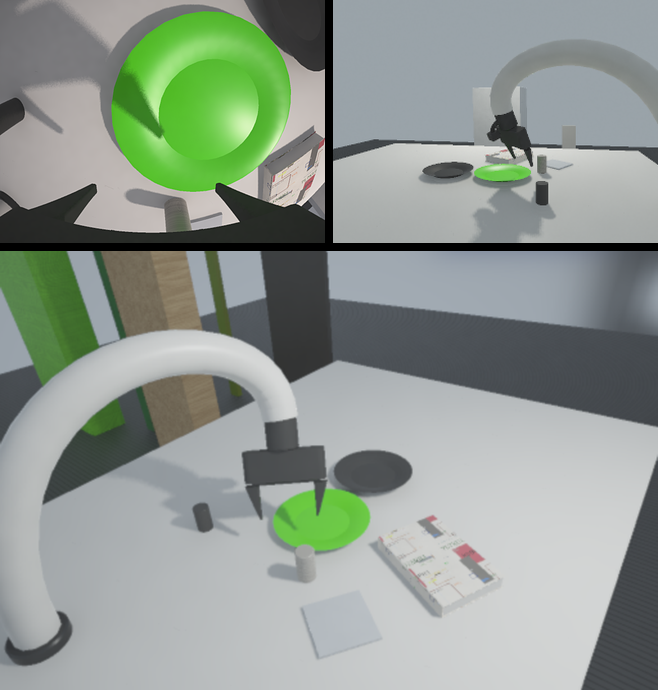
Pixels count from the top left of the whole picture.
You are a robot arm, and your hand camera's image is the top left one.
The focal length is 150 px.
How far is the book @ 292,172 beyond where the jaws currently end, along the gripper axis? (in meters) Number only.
0.047
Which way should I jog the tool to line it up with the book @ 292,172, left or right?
right
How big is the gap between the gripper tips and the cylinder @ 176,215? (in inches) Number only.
3.5
